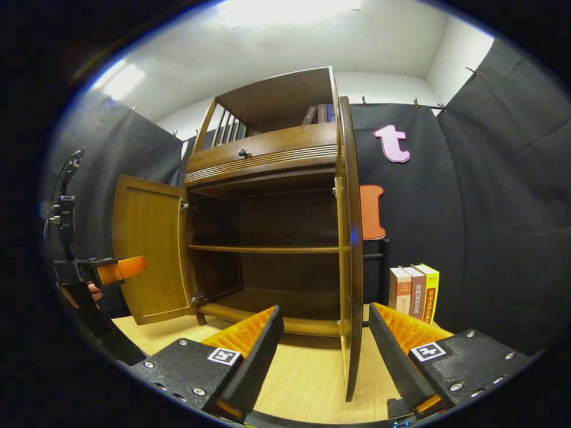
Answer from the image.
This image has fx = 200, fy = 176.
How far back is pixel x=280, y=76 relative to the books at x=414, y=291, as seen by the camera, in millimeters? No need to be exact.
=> 247
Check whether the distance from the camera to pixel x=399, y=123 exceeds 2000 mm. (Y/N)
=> N
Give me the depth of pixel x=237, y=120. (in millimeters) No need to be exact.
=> 1011
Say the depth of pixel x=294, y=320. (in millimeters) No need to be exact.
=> 543
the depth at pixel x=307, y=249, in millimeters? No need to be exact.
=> 466
